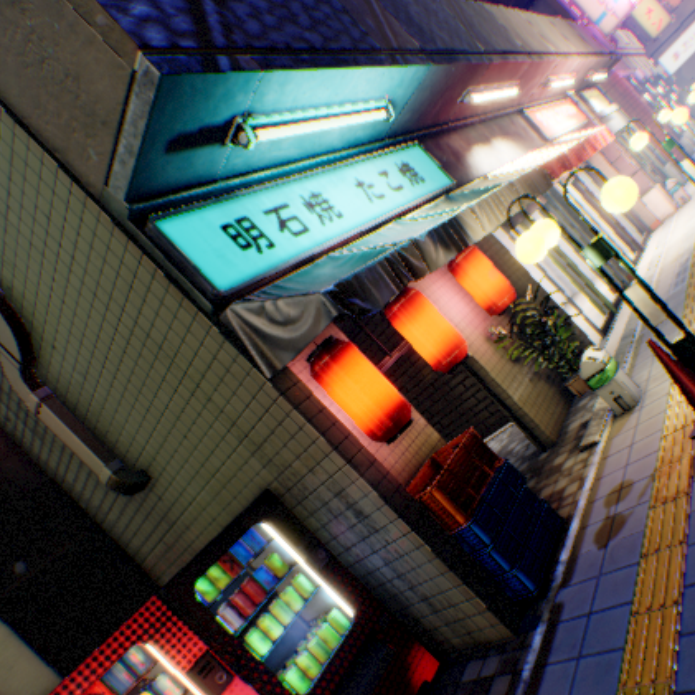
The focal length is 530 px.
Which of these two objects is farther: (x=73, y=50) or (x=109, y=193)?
(x=109, y=193)

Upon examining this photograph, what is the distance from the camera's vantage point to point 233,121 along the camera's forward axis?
13.7 ft

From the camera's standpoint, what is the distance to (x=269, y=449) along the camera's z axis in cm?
424

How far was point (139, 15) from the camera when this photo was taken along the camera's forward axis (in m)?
3.52

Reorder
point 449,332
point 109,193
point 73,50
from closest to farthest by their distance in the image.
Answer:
point 73,50 → point 109,193 → point 449,332

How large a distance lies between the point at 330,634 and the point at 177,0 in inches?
180

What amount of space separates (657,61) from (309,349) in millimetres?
45433

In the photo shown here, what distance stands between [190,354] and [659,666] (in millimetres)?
3694

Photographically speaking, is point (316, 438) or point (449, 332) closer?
point (316, 438)

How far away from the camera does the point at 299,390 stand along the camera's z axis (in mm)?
3998

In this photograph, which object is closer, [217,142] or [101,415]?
[217,142]

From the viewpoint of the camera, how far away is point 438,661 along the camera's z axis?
161 inches

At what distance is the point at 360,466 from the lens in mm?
3859

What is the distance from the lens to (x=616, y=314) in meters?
9.33

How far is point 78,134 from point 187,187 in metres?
0.75

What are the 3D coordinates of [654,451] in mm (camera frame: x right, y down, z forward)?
(2664, 903, 4259)

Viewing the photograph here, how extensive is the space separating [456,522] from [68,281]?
12.3 feet

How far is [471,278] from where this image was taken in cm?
653

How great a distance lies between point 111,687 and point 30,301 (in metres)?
3.44

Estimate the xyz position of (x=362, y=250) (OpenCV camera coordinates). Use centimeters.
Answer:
(15, -80, 463)

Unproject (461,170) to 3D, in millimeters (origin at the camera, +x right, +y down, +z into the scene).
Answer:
(1672, -2480, 7778)

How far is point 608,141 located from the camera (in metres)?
10.8

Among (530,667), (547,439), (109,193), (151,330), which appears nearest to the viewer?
(530,667)
